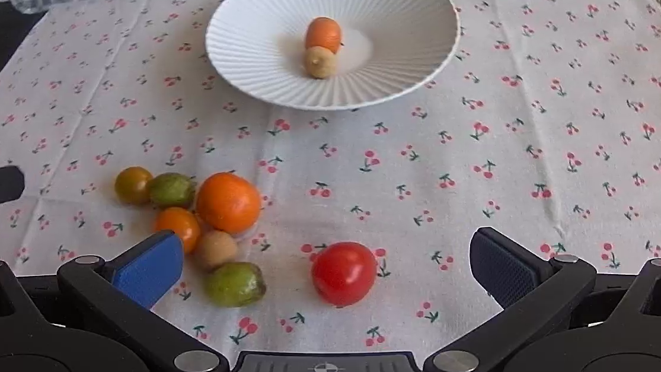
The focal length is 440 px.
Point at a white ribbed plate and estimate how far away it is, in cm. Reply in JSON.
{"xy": [397, 19], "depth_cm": 39.4}
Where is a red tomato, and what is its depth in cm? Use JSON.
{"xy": [344, 269], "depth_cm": 23.5}
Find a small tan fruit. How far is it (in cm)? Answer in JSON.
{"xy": [318, 60], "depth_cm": 34.9}
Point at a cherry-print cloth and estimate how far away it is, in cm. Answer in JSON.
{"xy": [565, 129], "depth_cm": 31.6}
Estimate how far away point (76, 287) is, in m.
0.073
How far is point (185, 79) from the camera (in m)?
0.400
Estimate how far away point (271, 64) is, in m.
0.370
